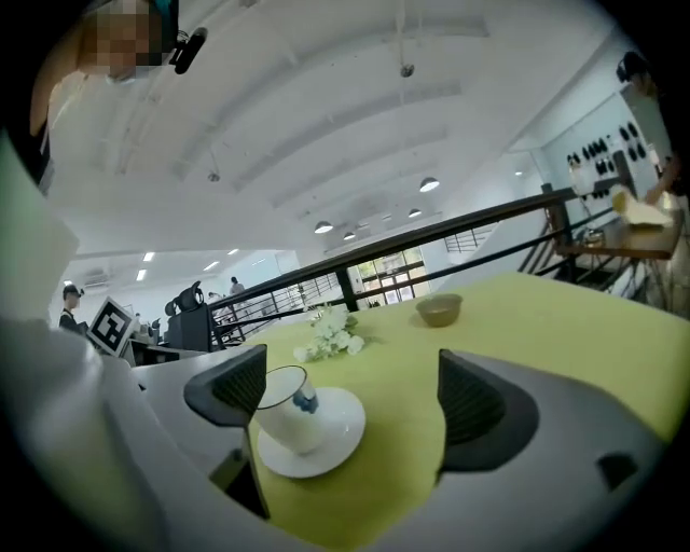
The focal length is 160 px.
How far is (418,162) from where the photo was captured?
158.09 inches

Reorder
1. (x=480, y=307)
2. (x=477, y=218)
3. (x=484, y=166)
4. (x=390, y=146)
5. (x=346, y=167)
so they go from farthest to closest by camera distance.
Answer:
(x=346, y=167)
(x=390, y=146)
(x=484, y=166)
(x=477, y=218)
(x=480, y=307)

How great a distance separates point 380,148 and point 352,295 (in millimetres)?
4208

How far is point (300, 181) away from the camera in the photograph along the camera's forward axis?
398.6cm

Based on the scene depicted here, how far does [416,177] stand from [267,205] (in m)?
4.722

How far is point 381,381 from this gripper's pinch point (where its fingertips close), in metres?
0.195

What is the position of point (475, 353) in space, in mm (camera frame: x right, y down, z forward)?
(214, 134, 211)

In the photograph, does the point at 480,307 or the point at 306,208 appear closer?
the point at 480,307

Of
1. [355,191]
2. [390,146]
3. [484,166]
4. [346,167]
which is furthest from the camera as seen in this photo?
[355,191]

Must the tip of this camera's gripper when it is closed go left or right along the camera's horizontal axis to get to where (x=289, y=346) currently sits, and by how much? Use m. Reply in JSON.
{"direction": "left", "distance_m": 0.184}

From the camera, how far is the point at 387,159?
383.1 centimetres

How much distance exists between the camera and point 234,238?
3358 millimetres

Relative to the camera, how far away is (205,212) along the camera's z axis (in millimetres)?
2635

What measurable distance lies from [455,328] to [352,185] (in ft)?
16.884

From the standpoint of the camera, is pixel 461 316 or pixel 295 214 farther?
pixel 295 214

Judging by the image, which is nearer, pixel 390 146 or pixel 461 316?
pixel 461 316

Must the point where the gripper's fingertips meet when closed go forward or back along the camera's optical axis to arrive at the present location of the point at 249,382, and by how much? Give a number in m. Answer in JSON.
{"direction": "back", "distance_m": 0.028}

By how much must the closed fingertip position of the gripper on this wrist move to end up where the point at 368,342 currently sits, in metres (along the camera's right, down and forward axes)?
(0.061, 0.123, 0.279)

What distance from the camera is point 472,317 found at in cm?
31.6

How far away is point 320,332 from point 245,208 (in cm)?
451.3

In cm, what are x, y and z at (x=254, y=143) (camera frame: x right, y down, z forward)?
(-174.5, -244.5, 238.2)

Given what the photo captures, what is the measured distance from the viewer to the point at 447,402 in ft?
0.244

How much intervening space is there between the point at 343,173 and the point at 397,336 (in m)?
4.712

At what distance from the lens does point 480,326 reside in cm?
27.3

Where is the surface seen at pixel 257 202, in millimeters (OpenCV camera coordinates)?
(-2498, -1954, 4014)

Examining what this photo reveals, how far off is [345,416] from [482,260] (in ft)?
2.842

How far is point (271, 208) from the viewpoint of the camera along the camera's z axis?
453.5 cm
